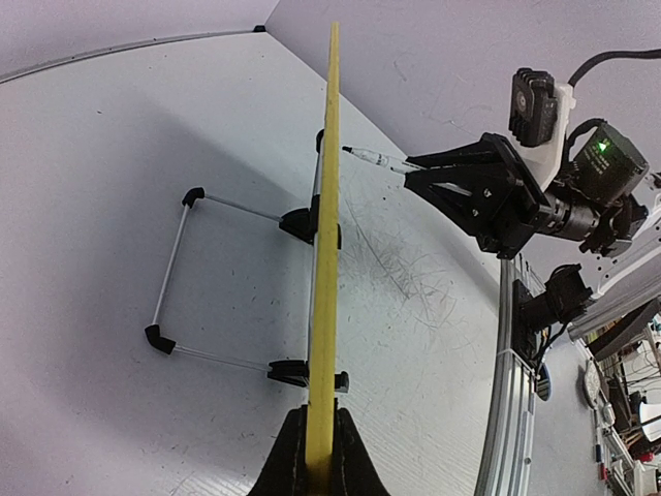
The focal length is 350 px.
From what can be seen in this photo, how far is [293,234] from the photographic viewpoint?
370 millimetres

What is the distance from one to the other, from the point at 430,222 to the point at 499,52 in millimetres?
349

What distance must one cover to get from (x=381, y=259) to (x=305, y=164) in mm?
161

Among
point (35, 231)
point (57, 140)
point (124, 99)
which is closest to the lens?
point (35, 231)

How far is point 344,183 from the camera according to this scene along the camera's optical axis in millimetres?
489

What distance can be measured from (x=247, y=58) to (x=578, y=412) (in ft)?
3.17

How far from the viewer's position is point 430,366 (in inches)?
15.27

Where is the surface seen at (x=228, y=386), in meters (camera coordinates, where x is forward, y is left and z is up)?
(0.248, 0.071, -0.112)

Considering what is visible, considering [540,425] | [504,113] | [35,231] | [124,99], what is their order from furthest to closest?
[504,113], [540,425], [124,99], [35,231]

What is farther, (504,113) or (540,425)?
(504,113)

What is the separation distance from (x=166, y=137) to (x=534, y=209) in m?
0.36

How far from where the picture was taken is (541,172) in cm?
23.0

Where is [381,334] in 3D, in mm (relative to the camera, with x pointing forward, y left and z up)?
(372, -66, -101)

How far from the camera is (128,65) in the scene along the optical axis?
14.57 inches

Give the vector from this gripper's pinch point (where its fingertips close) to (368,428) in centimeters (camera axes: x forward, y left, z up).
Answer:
(20.1, -4.3, -12.2)

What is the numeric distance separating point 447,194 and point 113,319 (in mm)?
279

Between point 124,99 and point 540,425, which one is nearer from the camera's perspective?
point 124,99

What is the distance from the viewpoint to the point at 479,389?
1.376ft

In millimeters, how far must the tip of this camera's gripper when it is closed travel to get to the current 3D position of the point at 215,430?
173

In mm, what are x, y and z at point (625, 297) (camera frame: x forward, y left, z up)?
(609, -719, -131)

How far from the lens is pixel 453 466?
0.32 metres

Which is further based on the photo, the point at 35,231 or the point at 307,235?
the point at 307,235

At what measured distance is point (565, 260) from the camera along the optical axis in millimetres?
658

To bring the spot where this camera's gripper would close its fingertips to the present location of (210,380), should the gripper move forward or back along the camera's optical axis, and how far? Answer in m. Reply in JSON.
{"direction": "forward", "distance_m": 0.149}

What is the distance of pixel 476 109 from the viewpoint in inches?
23.47

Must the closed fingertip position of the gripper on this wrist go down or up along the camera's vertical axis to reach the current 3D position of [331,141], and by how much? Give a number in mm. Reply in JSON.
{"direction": "up", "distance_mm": 91}

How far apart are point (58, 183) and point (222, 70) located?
1.057ft
